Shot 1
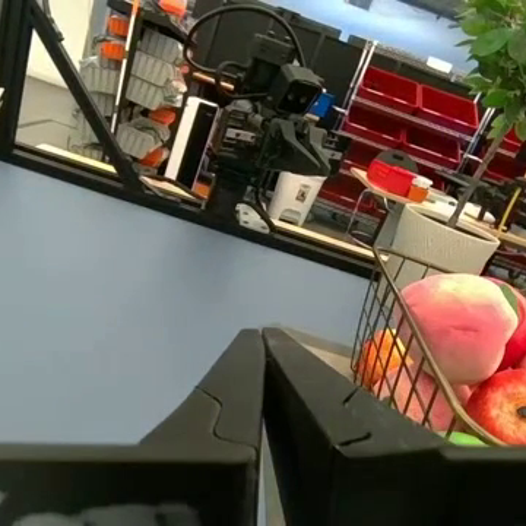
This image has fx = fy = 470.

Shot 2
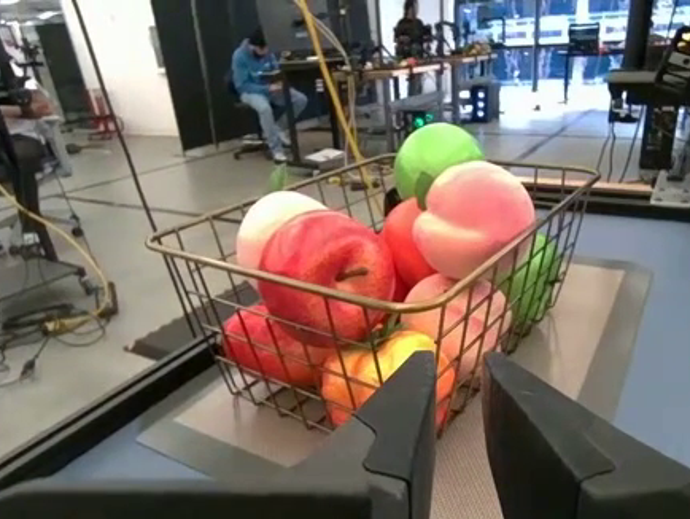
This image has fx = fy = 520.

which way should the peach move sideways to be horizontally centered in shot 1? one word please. left
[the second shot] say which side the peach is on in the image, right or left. right
